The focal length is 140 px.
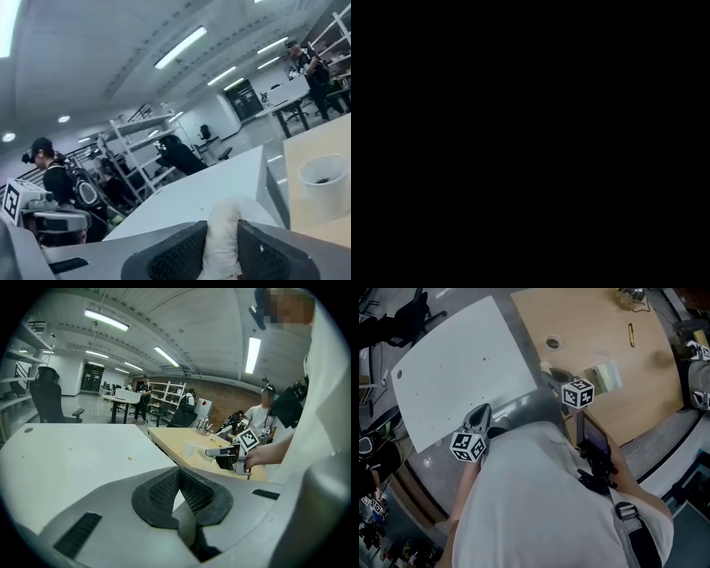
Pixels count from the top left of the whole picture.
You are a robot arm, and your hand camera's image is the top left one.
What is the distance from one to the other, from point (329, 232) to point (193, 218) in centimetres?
31.9

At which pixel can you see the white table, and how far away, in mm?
(196, 193), 510 mm

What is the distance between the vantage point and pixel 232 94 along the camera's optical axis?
523.9cm

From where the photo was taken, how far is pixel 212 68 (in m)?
4.879

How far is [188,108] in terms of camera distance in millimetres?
5814

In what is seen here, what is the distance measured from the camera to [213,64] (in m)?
4.629

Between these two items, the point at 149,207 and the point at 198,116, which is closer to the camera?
the point at 149,207

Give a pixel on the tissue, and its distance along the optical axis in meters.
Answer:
(221, 246), 0.082 meters

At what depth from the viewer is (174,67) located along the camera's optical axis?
3.872m

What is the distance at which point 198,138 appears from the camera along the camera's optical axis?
5767 millimetres

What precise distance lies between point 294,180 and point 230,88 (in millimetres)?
5801

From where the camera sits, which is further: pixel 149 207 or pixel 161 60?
pixel 161 60

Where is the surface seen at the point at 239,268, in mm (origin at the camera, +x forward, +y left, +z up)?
(71, -39, -94)

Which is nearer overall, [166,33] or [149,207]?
[149,207]

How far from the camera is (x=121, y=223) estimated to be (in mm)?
758

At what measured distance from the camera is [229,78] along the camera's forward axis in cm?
519.1

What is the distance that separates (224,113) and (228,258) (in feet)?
18.063

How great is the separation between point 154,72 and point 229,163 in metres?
3.717

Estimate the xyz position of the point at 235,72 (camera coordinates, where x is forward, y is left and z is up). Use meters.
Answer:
(5.014, -2.198, 2.779)
